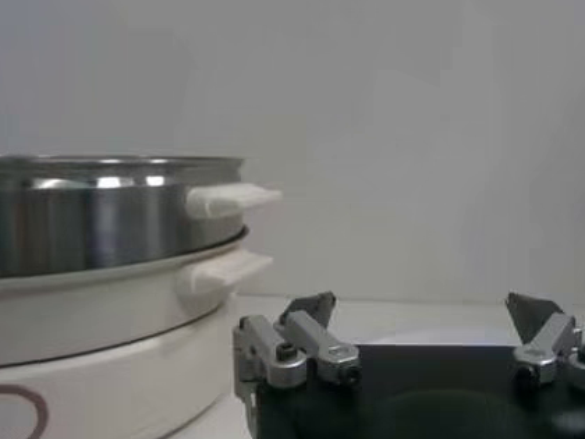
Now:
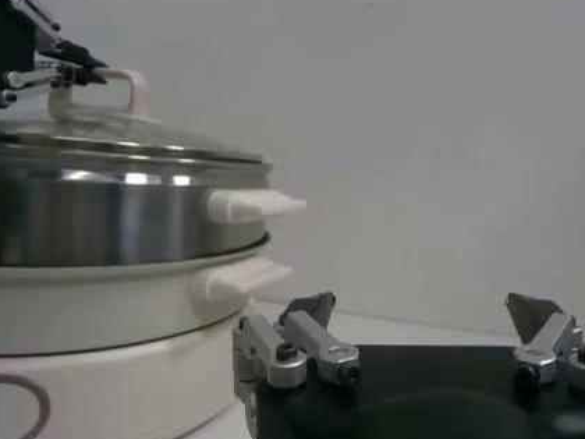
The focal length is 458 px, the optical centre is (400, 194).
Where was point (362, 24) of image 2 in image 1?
[319, 10]
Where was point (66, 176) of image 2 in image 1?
[37, 185]
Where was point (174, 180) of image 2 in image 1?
[148, 181]
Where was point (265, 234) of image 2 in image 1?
[243, 227]
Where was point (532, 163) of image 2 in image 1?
[495, 136]
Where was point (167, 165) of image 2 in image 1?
[140, 166]
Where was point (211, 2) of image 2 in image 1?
out of view
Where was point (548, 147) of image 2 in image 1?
[509, 119]
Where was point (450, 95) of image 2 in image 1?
[411, 75]
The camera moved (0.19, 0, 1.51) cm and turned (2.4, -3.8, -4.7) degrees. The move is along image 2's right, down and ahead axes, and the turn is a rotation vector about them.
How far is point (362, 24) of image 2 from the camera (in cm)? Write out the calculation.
Match in image 1: (319, 10)
Lens distortion: small
Corrected for the turn = (319, 10) rotated by (-2.4, 3.8, 4.7) degrees = (365, 29)
Parallax in y = 29 - 24 = 5 px, too small to triangulate
Depth ≈ 67.6 cm
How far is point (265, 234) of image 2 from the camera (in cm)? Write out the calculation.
Match in image 1: (243, 227)
Lens distortion: small
Corrected for the turn = (243, 227) rotated by (-2.4, 3.8, 4.7) degrees = (273, 234)
Parallax in x = 273 - 265 = 8 px, too small to triangulate
Depth ≈ 43.5 cm
